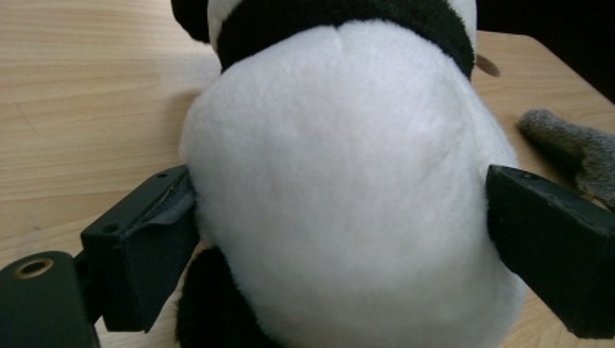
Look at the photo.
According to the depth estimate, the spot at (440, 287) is 2.9 inches from the camera.
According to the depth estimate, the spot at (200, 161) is 3.3 inches from the camera.
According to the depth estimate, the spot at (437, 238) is 2.8 inches from the camera.
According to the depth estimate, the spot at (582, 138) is 10.4 inches from the camera.
